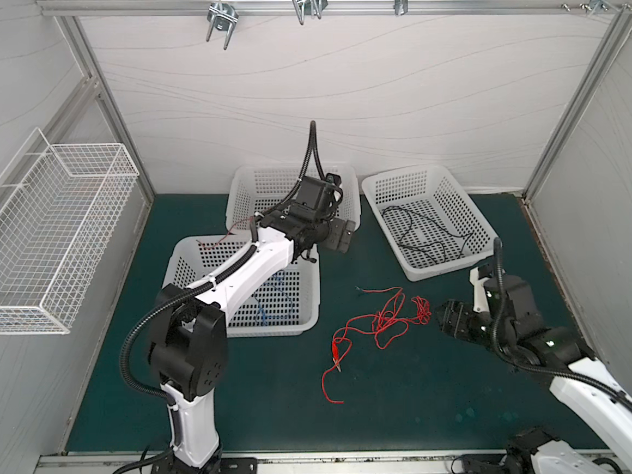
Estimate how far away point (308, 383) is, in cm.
86.7
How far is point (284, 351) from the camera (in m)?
0.917
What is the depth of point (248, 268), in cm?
56.0
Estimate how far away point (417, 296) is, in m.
0.939
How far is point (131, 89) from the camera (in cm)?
99.9
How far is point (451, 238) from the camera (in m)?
1.130
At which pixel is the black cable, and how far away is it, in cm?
(423, 232), 114.3 cm
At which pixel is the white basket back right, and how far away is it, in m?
(425, 223), 1.171 m
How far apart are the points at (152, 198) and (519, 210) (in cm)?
114.0
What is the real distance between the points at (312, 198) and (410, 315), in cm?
42.5
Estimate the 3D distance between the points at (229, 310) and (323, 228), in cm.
30.3
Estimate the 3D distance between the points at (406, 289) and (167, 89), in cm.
77.6
